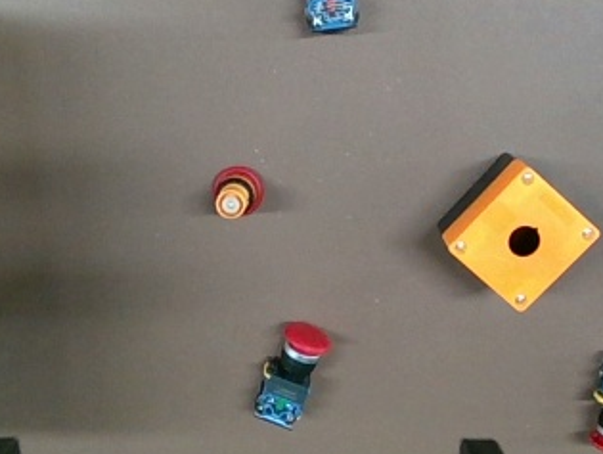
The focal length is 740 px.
Based on this photo, what's the distance between point (117, 205) and point (201, 401), in centimetres?
=> 17.5 cm
How far into the scene is point (117, 205), counting from the camera, in centimetres?
=> 57.3 cm
How far is point (401, 71) from where the picture was taken, in centimetres?
=> 53.7 cm
Between point (201, 401) and point (558, 205), which is nearer the lens?
=> point (558, 205)
For this image, determine the depth of point (445, 31). (Unit: centimetres)
=> 52.9 cm
